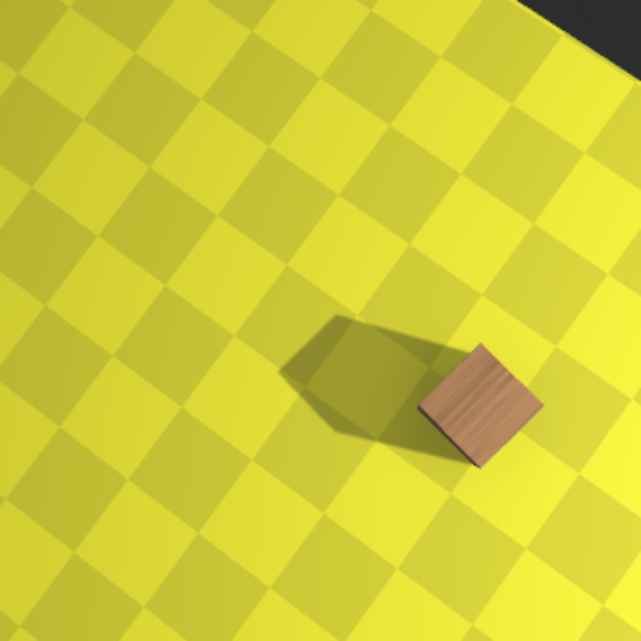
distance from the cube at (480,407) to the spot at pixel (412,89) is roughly 219 millimeters
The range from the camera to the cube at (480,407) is 373 millimeters.
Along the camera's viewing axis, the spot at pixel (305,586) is 417 millimeters out.
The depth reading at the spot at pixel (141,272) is 466 millimeters.
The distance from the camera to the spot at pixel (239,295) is 455 millimeters.
